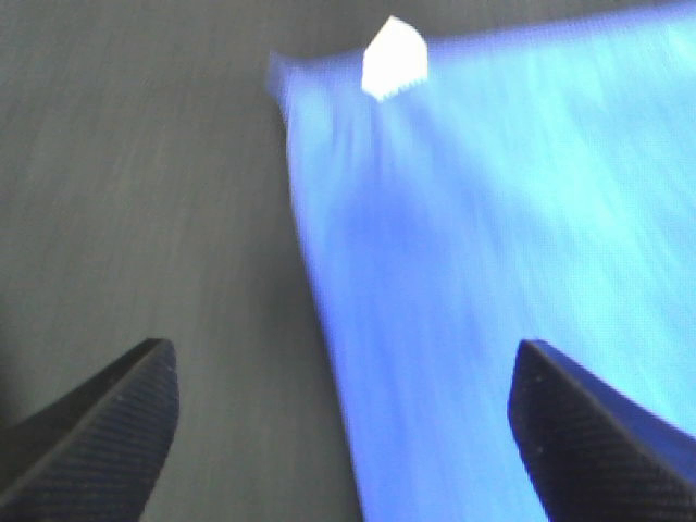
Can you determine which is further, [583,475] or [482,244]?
[482,244]

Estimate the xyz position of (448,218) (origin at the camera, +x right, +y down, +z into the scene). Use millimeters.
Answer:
(51, -9, 264)

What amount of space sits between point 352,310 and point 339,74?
11.9cm

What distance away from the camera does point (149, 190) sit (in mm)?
267

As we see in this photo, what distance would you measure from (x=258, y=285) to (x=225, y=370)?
43 mm

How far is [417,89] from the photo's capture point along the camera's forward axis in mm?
272

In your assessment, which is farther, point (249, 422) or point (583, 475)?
point (249, 422)

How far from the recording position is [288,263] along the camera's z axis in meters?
0.262

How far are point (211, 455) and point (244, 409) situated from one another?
25 mm

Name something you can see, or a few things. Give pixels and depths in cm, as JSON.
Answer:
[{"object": "tag", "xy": [392, 57], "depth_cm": 27.5}]

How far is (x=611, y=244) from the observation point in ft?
0.864

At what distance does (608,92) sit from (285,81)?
0.534 ft

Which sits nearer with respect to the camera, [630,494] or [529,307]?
[630,494]

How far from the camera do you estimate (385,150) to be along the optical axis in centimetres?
26.8

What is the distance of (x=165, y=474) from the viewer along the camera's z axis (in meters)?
0.251

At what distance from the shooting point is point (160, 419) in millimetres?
109

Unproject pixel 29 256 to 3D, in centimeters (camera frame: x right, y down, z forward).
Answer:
(-15.3, 0.9, 26.3)

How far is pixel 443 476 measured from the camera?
0.250 m
